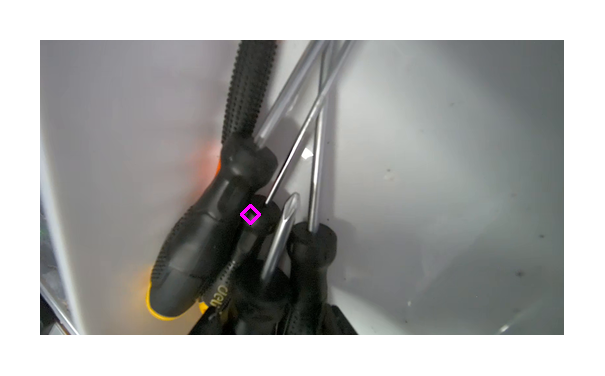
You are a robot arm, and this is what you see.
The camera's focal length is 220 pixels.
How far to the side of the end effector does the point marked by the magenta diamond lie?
The off-center distance of the point marked by the magenta diamond from the gripper centerline is 0.3 inches left.

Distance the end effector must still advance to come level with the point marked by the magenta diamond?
To be level with the point marked by the magenta diamond, the gripper must still advance 0.6 inches.

